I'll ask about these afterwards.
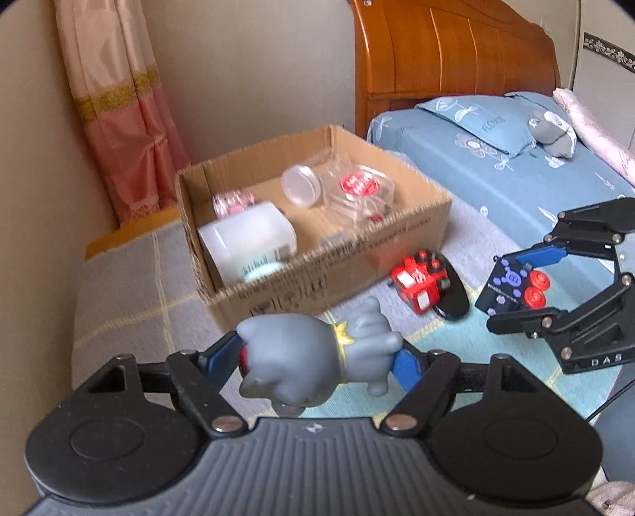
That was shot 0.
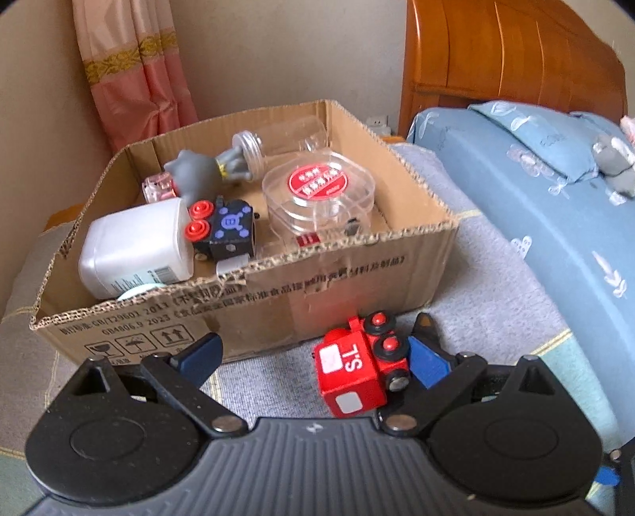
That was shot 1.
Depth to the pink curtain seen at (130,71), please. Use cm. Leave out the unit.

43.3

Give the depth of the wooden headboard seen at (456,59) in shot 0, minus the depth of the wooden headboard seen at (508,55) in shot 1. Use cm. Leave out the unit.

25.2

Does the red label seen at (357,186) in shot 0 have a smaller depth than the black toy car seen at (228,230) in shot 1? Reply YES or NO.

NO.

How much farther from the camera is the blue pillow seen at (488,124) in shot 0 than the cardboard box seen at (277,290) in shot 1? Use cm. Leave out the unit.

65.0

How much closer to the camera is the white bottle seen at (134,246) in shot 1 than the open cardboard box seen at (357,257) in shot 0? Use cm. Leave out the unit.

7.8

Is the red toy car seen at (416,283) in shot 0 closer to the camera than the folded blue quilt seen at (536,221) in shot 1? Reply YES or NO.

YES.

